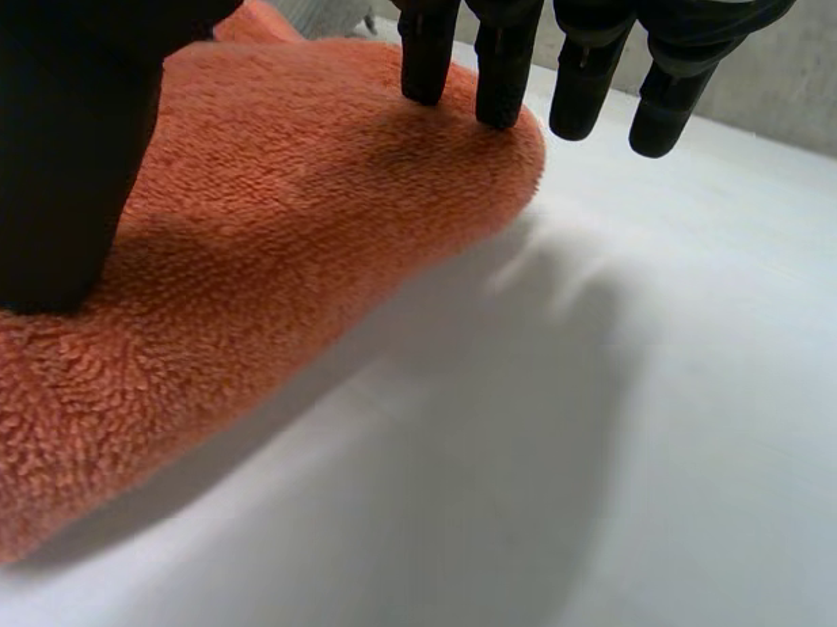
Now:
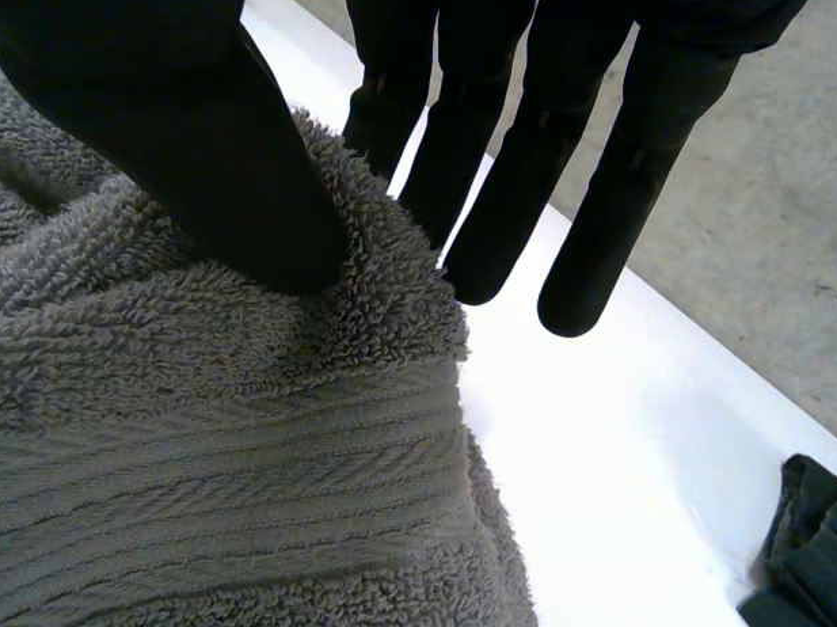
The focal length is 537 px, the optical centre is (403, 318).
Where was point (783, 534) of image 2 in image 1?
out of view
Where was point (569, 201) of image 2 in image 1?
[826, 134]
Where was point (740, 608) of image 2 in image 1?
out of view
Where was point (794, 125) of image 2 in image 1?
out of view
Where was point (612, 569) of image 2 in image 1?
out of view
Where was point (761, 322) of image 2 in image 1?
out of view
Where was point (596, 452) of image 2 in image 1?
out of view
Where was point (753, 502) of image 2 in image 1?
out of view
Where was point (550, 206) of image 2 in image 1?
[798, 149]
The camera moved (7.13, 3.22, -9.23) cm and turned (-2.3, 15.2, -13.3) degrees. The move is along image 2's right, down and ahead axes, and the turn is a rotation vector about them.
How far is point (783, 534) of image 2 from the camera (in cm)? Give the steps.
In image 1: out of view, so can't triangulate
Depth by eye ≈ 32.1 cm
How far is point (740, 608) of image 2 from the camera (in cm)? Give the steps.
In image 1: out of view, so can't triangulate
Depth by eye ≈ 25.7 cm
